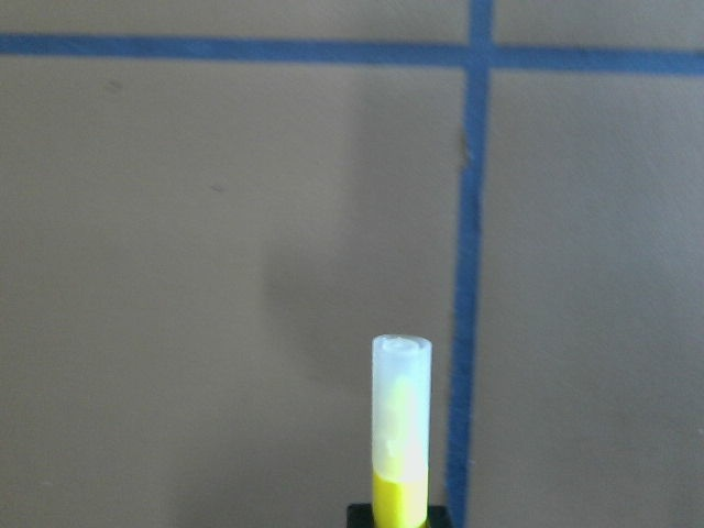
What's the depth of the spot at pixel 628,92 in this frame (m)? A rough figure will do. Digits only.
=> 0.21
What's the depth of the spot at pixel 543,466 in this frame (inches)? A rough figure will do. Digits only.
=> 8
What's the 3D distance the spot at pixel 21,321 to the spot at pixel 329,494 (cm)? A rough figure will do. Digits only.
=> 16
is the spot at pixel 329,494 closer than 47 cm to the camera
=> Yes
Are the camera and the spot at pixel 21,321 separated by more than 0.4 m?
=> No
